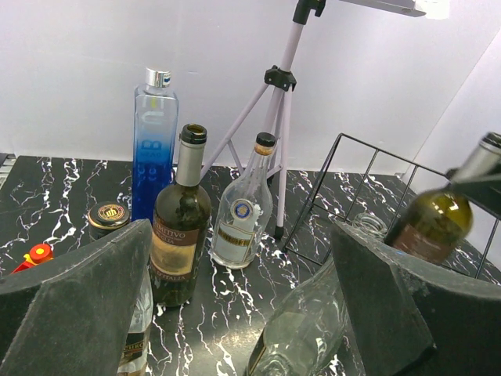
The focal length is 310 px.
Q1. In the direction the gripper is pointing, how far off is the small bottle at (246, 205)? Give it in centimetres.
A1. ~21.1 centimetres

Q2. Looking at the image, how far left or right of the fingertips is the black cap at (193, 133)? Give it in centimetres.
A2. left: 5.4 centimetres

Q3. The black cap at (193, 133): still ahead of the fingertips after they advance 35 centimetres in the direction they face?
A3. no

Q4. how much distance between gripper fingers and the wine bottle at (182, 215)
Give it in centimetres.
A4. ~23.7 centimetres

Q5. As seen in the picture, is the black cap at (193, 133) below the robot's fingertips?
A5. no

